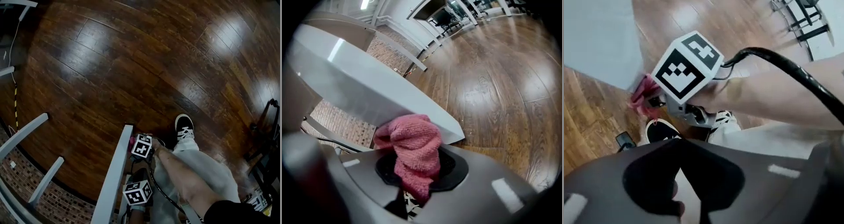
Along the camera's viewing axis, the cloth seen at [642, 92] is 18 cm out.
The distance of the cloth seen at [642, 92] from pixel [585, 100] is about 29 cm.
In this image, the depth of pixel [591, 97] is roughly 21 cm.
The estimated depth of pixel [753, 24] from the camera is 62 cm.
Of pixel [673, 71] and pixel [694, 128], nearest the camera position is pixel [673, 71].
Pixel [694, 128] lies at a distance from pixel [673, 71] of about 33 cm.
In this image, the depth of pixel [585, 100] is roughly 20 cm.
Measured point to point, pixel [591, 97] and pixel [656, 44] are 34 cm apart.
